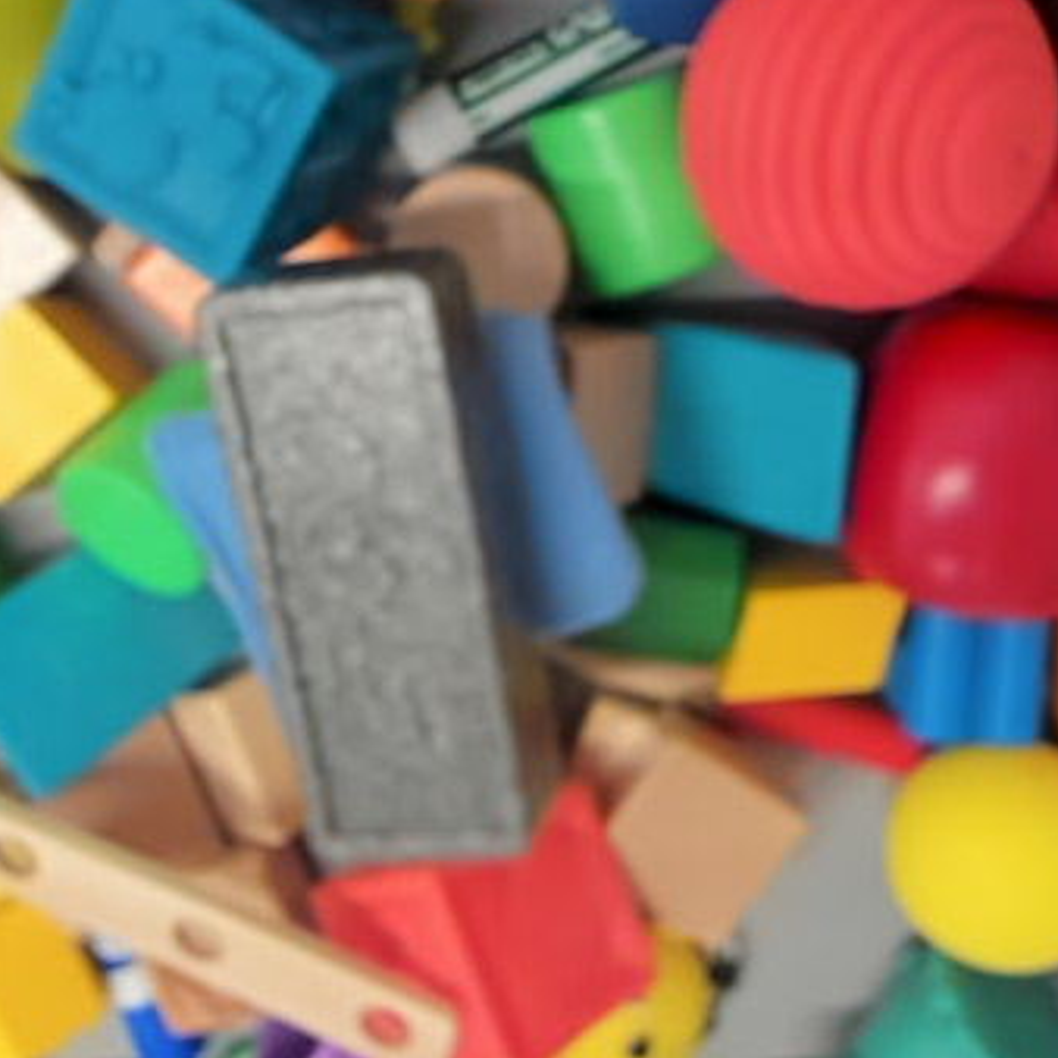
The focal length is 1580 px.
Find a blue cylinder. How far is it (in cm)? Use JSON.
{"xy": [558, 477], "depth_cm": 33.9}
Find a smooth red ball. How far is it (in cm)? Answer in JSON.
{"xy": [1003, 461], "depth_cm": 36.1}
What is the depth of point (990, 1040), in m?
0.417
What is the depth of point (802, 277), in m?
0.341
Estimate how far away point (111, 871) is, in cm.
38.0
